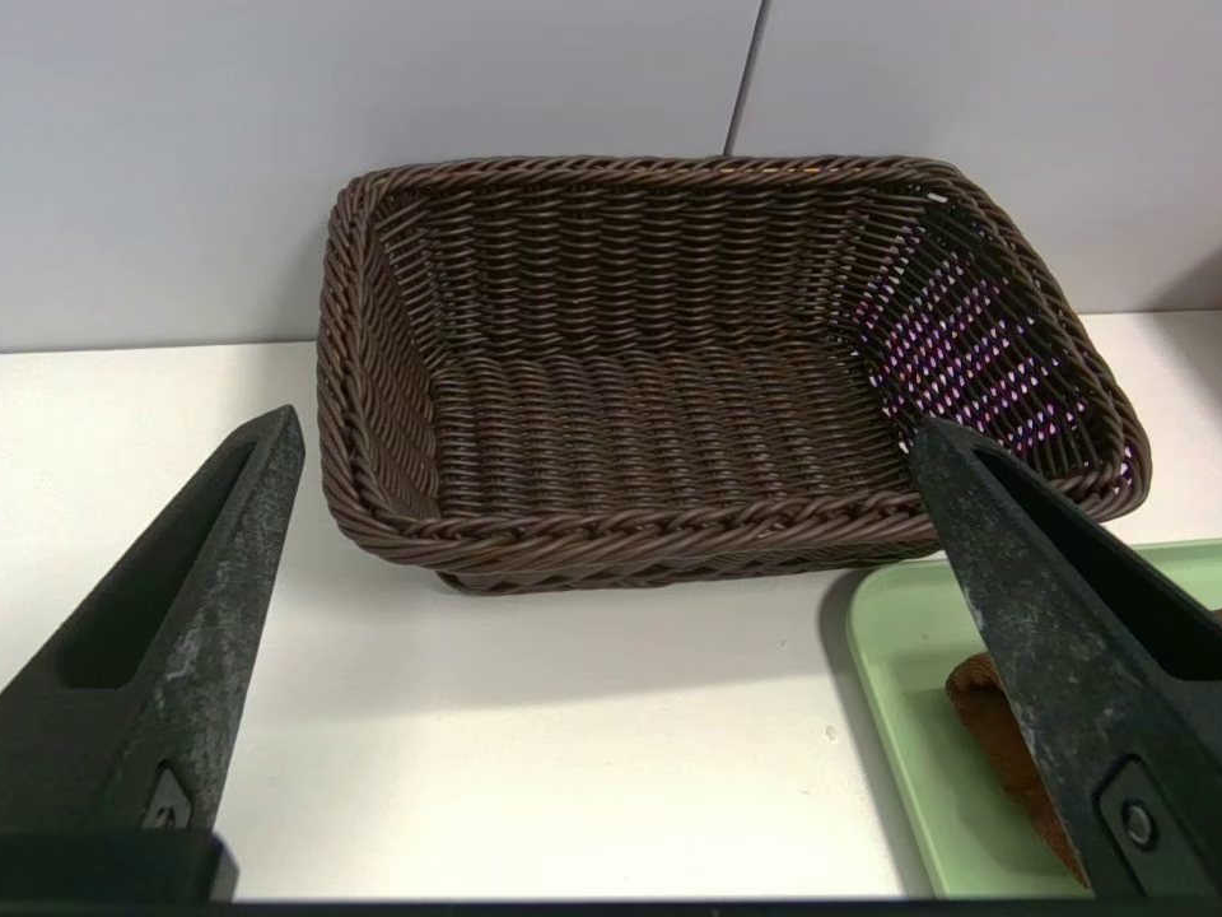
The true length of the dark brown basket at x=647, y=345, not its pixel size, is 29.5 cm.
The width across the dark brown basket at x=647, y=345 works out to 18.7 cm.
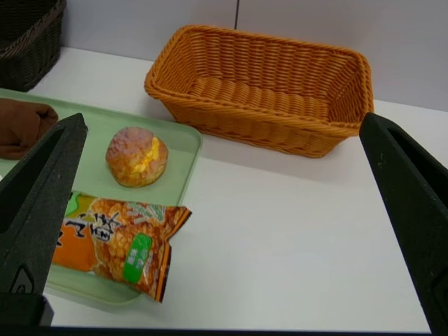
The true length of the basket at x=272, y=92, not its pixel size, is 28.8 cm.
